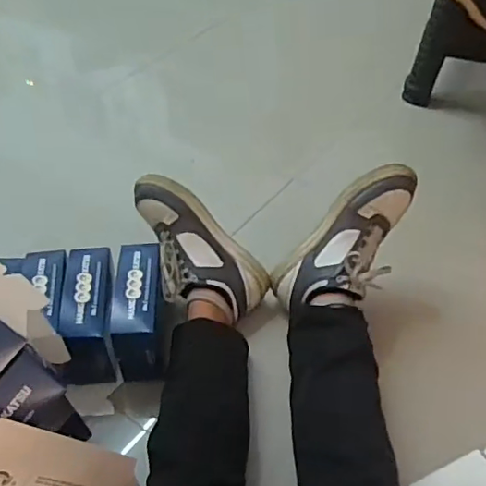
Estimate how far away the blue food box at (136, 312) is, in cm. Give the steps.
Edge pixels: (137, 244), (135, 381)
Actual size ≈ 20.7 cm
Size in pixels = sqrt((137 - 135)^2 + (381 - 244)^2) = 137 px
Focal length ≈ 550 px
Depth = focal length * actual size / size in pixels = 550 * 20.7 / 137 = 83.1 cm
